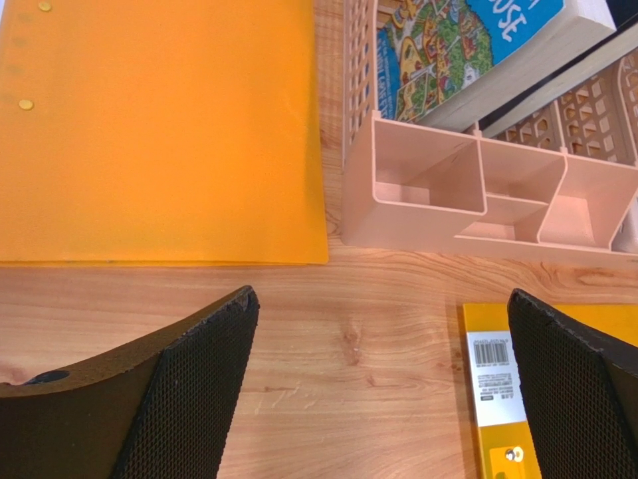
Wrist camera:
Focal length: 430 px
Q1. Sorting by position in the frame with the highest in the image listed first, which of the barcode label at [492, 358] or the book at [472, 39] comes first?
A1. the book

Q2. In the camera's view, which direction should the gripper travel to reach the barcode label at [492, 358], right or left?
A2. right

